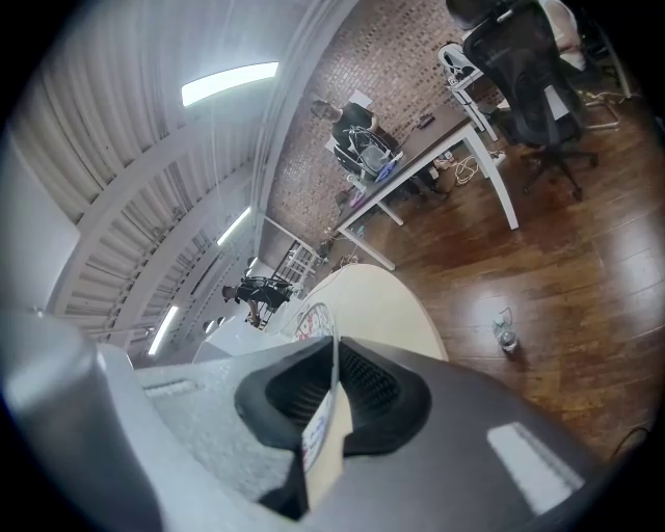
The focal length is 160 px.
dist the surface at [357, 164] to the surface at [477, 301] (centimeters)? Roughly 115.9 centimeters.
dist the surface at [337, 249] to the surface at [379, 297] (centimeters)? Roughly 331.6 centimeters.
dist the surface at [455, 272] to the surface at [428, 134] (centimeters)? Roughly 87.7 centimeters.
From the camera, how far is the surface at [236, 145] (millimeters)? Roughly 2219 millimeters.
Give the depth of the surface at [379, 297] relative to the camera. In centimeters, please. Roughly 33.3 centimeters.
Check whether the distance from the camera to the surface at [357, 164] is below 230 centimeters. Yes.
